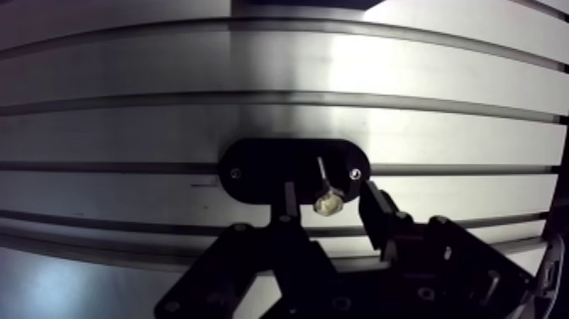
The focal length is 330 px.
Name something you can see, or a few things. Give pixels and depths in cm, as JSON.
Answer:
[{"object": "small metal bolt", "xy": [326, 200], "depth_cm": 18.2}, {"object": "black oval holder plate", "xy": [254, 170], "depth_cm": 21.8}]

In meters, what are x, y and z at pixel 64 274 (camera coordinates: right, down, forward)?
(-0.189, 0.102, 0.240)

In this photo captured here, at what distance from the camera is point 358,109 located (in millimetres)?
217

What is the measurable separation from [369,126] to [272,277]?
13.5 centimetres

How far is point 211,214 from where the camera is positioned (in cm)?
23.7

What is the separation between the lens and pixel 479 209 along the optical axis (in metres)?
0.240

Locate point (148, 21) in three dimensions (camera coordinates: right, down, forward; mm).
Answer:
(-85, -97, 197)

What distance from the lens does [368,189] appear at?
0.165 metres

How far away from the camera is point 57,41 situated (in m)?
0.201

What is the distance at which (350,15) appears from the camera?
19.9 cm

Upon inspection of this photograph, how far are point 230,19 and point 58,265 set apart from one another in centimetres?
25.4

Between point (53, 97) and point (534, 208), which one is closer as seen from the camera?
point (53, 97)

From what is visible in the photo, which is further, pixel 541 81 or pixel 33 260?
pixel 33 260

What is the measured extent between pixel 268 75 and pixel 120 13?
0.381 ft

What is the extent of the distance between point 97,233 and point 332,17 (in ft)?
0.819

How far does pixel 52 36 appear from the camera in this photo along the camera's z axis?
196 mm

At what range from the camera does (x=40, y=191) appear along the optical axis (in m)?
0.232
